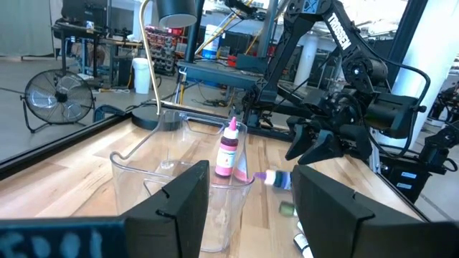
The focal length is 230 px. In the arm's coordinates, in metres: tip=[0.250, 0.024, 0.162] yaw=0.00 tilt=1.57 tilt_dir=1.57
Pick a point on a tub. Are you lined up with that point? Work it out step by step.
Tub: pixel (136, 172)
Going straight down, the gripper lands: below the image
Gap right in the image ≈ -0.098 m
Gap up in the image ≈ 0.125 m
Image right, in the arm's axes = (cos(yaw), sin(yaw)) = (cos(0.00), sin(0.00)) = (1.000, 0.000)
Image up, in the arm's axes = (-sin(yaw), cos(yaw)) = (0.000, 1.000)
Move = gap right × image right + gap up × image up = -0.098 × (1.000, 0.000) + 0.125 × (0.000, 1.000) = (-0.098, 0.125) m
New position = tip + move = (0.250, 0.024) + (-0.098, 0.125) = (0.152, 0.149) m
Length of the move = √((-0.098)² + 0.125²) = 0.159 m
Lined up (within 0.02 m)? 0.159 ≥ 0.02, so no
